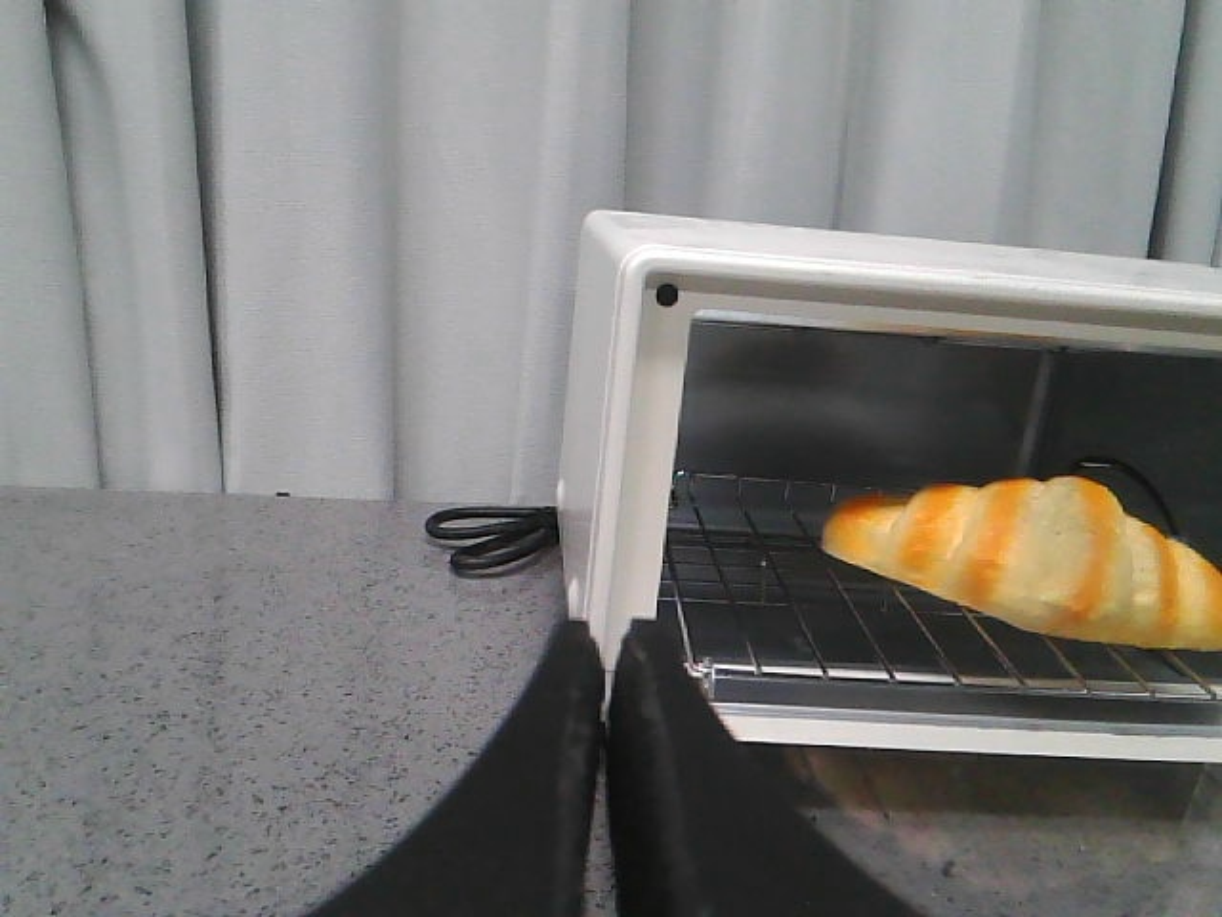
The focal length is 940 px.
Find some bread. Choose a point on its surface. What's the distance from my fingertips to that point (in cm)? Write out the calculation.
Where the fingertips would meet: at (609, 688), depth ≈ 11.6 cm
Bread: at (1045, 554), depth ≈ 35.2 cm
Forward = object depth - fingertip depth = 35.2 - 11.6 = 23.6 cm
Right of the fingertips ≈ 16.1 cm
Down from the fingertips ≈ 1.7 cm
Distance = sqrt(forward^2 + right^2 + down^2) = sqrt(23.6^2 + 16.1^2 + 1.7^2) = 28.6 cm
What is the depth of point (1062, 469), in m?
0.579
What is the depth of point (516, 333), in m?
0.613
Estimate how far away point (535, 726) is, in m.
0.085
